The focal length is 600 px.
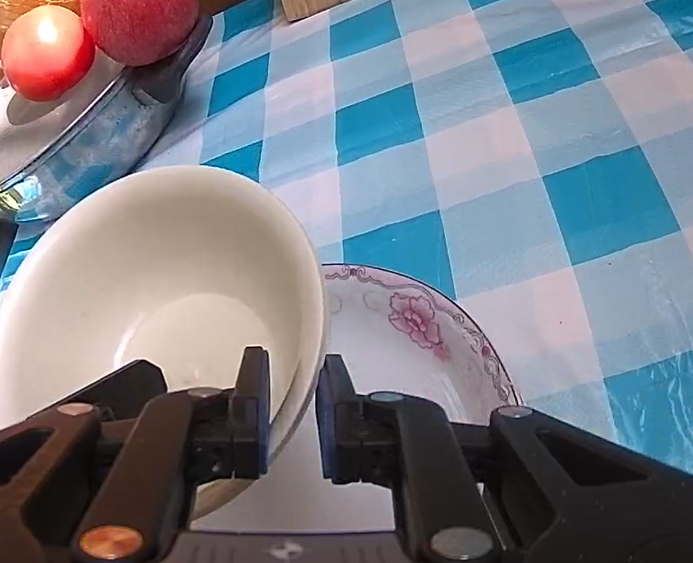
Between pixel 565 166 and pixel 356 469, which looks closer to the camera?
pixel 356 469

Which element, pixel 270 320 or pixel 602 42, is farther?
pixel 602 42

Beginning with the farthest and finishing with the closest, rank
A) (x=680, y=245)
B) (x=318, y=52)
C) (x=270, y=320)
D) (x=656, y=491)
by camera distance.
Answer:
(x=318, y=52)
(x=680, y=245)
(x=270, y=320)
(x=656, y=491)

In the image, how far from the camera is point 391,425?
0.100 metres

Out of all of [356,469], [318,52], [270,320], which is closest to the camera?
[356,469]

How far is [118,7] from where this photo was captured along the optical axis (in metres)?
0.326

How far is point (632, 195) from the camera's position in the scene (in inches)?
10.14

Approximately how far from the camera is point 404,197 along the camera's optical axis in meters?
0.318

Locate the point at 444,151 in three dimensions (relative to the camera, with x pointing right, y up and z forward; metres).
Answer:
(0.055, 0.071, 0.323)

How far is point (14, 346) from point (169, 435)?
11.4cm

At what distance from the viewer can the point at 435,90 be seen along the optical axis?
34.9cm

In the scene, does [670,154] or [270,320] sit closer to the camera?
[270,320]

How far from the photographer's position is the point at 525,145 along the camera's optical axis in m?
0.301

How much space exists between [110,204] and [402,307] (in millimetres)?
115

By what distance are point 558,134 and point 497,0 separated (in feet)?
0.466

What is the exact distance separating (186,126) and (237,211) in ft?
1.055

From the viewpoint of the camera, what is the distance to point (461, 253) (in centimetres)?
28.4

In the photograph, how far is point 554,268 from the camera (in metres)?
0.258

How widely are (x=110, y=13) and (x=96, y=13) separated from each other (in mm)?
13

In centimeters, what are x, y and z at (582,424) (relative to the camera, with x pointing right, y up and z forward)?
(9.3, -5.7, 21.7)

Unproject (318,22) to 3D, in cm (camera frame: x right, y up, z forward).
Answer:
(-2.1, 21.2, 45.8)

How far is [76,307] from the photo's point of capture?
179 millimetres

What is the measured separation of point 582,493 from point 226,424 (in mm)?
59
